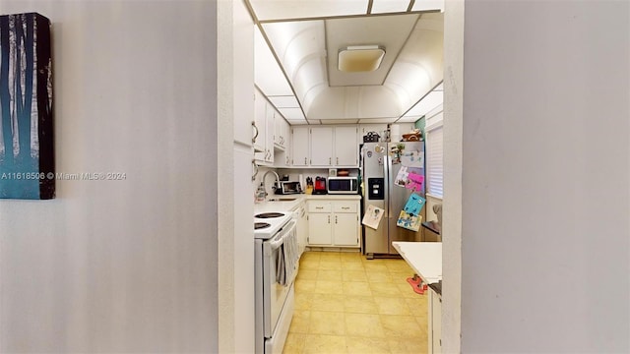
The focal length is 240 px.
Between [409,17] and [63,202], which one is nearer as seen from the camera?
[63,202]

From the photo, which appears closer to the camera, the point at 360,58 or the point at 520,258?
the point at 520,258

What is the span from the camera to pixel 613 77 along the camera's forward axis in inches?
19.9

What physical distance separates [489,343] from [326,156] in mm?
3838

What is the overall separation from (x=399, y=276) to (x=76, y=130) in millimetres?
3232

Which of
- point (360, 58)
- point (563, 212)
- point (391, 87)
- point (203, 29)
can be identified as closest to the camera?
point (563, 212)

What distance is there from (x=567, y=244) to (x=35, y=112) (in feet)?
4.89

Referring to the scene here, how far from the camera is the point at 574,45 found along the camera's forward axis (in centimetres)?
52

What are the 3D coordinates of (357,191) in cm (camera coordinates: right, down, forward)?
(75, 25, 418)

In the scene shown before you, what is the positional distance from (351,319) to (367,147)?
2.48 metres

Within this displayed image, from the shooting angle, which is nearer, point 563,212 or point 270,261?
point 563,212

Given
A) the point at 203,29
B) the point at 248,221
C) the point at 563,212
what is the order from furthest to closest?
the point at 248,221
the point at 203,29
the point at 563,212

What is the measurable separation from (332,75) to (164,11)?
216cm

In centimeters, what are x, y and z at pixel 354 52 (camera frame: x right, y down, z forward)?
(35, -111, 211)

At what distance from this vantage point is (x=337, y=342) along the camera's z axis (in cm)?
182

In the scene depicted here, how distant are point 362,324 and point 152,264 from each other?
1.86 meters

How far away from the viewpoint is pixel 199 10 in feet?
2.40

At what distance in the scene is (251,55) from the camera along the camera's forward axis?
124 cm

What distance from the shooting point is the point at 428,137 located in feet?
12.0

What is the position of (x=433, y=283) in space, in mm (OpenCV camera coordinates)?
(489, 440, 979)

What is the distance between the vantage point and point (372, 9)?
129cm

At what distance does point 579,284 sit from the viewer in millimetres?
524

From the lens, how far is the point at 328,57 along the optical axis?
2277 mm
